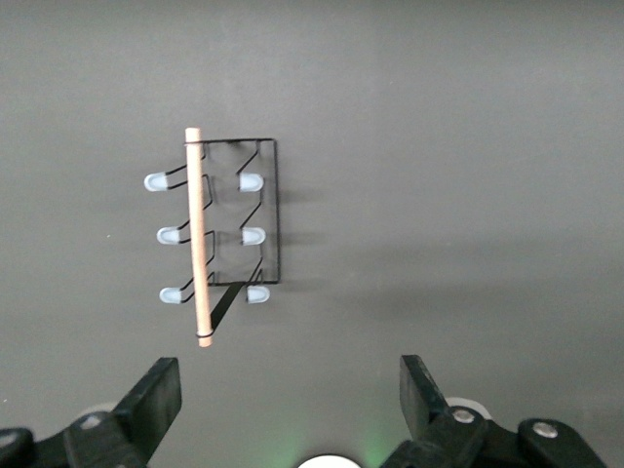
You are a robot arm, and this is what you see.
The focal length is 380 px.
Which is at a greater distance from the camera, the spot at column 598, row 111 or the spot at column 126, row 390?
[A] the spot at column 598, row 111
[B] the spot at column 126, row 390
[B]

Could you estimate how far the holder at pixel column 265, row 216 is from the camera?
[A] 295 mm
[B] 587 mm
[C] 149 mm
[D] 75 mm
[B]

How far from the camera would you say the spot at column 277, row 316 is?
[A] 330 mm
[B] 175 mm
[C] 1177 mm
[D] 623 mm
[D]

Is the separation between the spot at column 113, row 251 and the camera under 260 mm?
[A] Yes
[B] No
[B]

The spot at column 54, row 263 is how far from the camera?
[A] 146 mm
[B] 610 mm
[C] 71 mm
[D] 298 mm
[B]

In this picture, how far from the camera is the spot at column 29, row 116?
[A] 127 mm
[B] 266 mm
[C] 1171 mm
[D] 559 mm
[D]

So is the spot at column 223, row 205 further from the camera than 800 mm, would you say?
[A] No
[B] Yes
[A]

